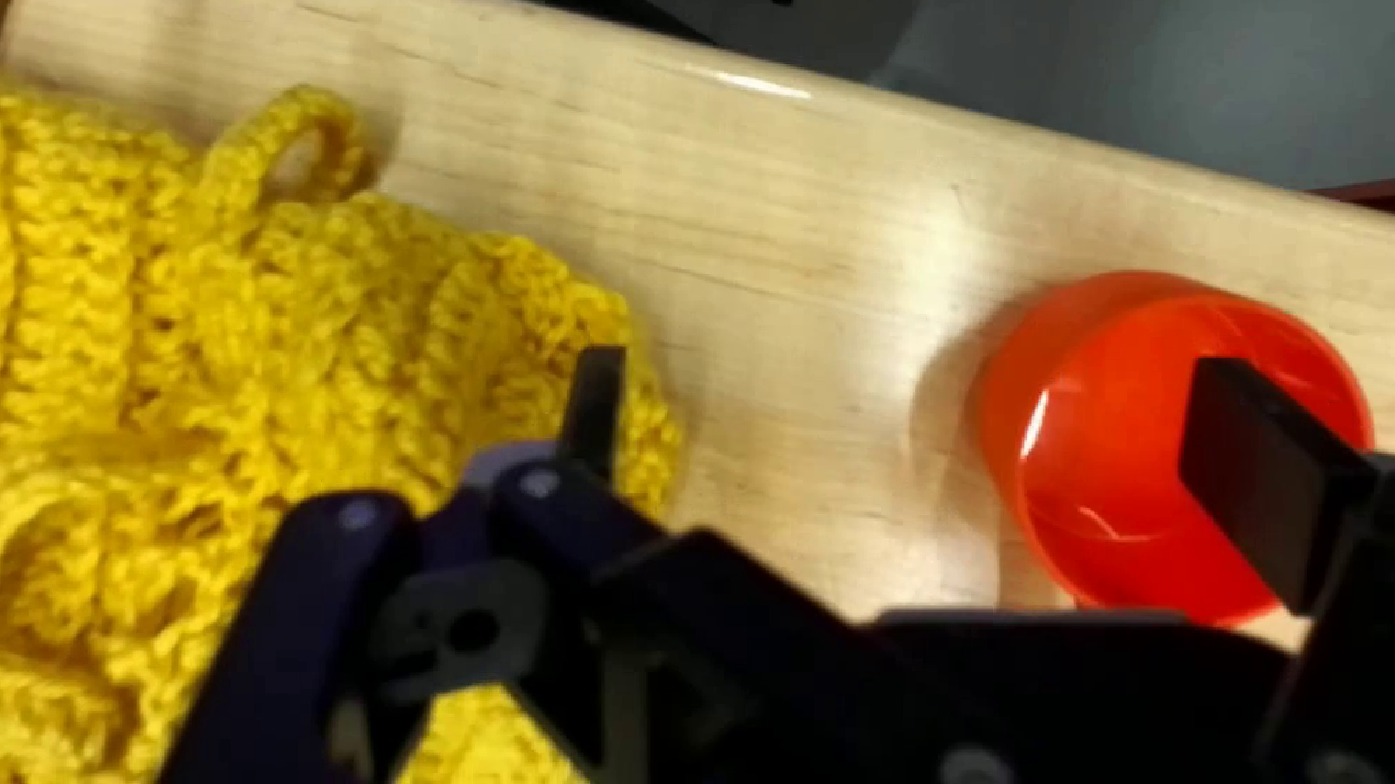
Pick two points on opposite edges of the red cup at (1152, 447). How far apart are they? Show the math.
True size: about 6.1 cm
Endpoints: (1067, 590), (1243, 297)
Size in the image = sqrt((1243 - 1067)^2 + (590 - 297)^2) = 342 px
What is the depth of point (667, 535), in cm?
10.0
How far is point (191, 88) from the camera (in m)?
0.21
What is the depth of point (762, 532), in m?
0.21
